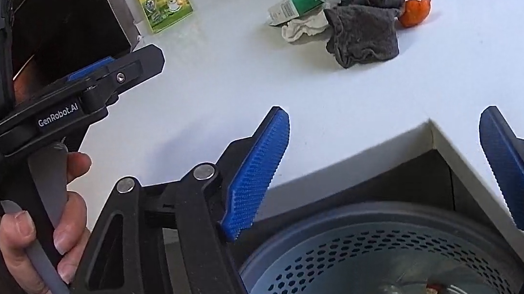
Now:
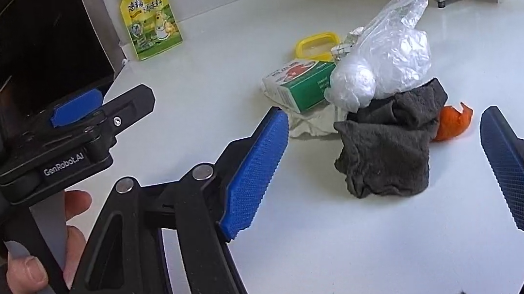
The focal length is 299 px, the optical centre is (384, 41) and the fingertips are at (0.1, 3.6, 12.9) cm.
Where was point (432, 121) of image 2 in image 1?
[398, 6]
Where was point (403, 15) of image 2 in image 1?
out of view
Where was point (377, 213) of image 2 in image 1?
[359, 75]
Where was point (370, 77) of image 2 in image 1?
out of view
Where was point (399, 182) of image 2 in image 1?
[373, 44]
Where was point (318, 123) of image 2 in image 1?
[313, 24]
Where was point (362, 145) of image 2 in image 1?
[344, 18]
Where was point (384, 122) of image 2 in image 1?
[360, 3]
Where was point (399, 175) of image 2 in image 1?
[373, 39]
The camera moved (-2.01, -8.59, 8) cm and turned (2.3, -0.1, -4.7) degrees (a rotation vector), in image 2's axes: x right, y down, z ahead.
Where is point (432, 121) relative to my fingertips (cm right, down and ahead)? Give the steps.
In image 1: (398, 6)
Lens distortion: small
With the camera's turn undone = (398, 6) rotated by (-2.3, 0.1, 4.7) degrees = (401, 19)
Disparity in y = 19 - 121 = -102 px
Pixels from centre = 19 - 41 = -22 px
Depth = (focal length × move down - pixels from centre × move ahead) / disparity = (299 × (-8.59) - (-22) × 8) / (-102) = (-2568.41 - (-176)) / (-102) = -2392.41 / (-102) = 23.5 cm
Right of the camera ≈ 3.8 cm
Down from the camera ≈ 6.5 cm
From the fingertips = (right, down, depth) - fingertips = (3.8, 6.5, 23.5) - (0.1, 3.6, 12.9) = (3.7, 2.9, 10.6) cm
Between the fingers? no
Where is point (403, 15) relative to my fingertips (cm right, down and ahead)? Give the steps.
In image 1: out of view, so can't triangulate
Depth ≈ 25.3 cm
Right of the camera = (x - centre x) × depth / focal length = (403 - 384) × 25.3 / 299 = 1.6 cm
Down from the camera = (y - centre y) × depth / focal length = (15 - 41) × 25.3 / 299 = -2.2 cm
From the fingertips = (right, down, depth) - fingertips = (1.6, -2.2, 25.3) - (0.1, 3.6, 12.9) = (1.5, -5.8, 12.4) cm
Between the fingers? no
